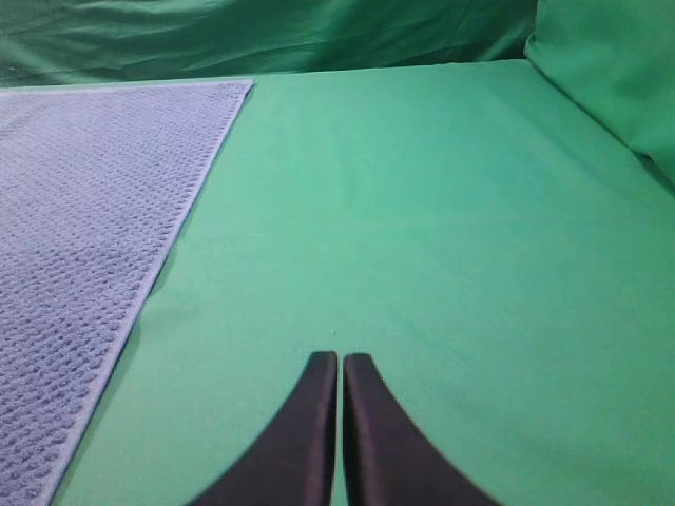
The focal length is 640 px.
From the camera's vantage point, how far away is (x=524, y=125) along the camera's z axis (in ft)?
1.769

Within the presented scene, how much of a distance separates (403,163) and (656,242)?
0.186m

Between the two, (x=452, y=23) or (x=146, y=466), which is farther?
(x=452, y=23)

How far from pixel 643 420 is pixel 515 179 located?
222mm

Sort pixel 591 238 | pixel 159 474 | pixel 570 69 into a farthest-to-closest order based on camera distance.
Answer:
pixel 570 69
pixel 591 238
pixel 159 474

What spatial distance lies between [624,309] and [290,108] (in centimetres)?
34.4

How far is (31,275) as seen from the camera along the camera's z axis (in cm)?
38.6

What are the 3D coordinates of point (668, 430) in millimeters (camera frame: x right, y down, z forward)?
(156, 73, 295)

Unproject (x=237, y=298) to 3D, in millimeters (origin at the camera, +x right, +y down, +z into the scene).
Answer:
(-52, 16, 376)

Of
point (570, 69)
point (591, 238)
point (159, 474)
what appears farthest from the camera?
point (570, 69)

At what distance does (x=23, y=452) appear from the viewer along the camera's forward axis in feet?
0.943

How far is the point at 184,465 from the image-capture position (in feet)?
0.956

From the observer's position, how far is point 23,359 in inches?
13.17

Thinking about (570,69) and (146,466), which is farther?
(570,69)

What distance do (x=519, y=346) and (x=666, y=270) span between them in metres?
0.116

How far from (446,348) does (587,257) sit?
0.123 m

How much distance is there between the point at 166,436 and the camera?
0.304 meters

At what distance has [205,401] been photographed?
31.9cm

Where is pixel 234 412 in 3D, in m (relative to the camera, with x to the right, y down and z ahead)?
(-0.045, 0.069, 0.313)

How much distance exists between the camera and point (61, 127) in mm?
556

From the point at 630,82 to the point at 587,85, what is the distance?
57 mm

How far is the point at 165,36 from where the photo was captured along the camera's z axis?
0.774m

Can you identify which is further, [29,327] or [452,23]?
[452,23]
